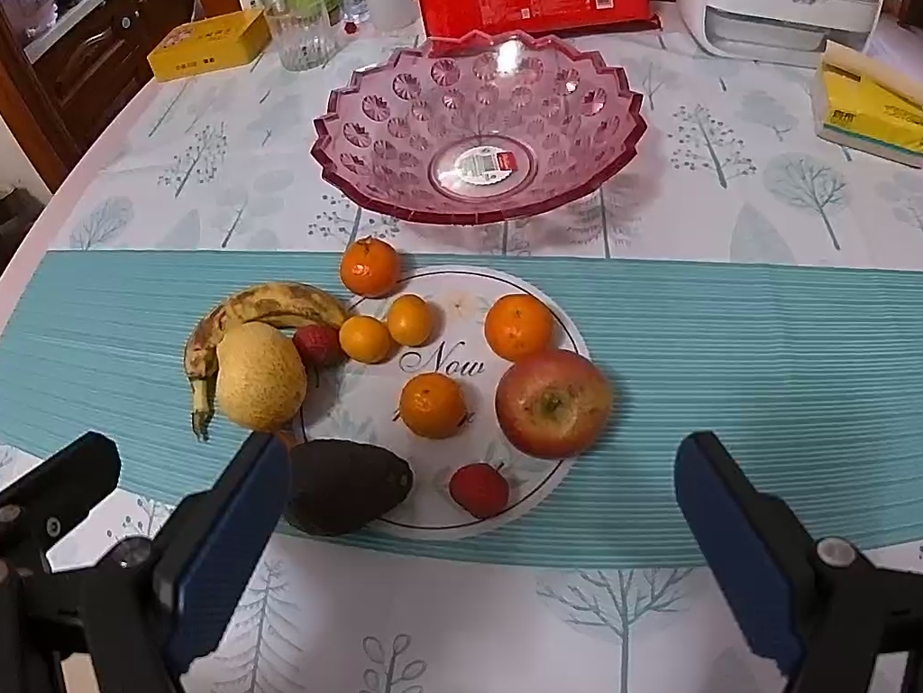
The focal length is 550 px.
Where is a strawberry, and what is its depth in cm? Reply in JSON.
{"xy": [477, 487], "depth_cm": 29.3}
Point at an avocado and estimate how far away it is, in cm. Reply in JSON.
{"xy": [346, 485], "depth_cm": 28.1}
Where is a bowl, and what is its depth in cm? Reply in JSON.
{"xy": [481, 124], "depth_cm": 53.0}
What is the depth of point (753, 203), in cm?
44.5
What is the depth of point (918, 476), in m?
0.277
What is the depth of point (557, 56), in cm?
50.0
